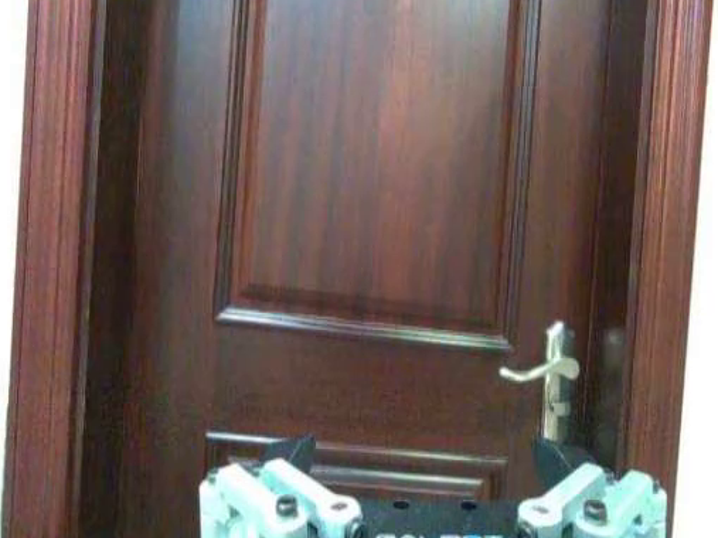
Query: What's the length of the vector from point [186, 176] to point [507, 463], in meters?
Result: Approx. 0.570 m.
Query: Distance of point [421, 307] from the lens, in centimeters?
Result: Approx. 68.7 cm.
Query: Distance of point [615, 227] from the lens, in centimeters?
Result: Approx. 62.9 cm.
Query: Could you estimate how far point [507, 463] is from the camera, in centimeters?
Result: Approx. 67.6 cm.
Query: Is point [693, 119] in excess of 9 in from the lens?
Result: Yes.
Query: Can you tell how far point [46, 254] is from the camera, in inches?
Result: Approx. 23.2 in.
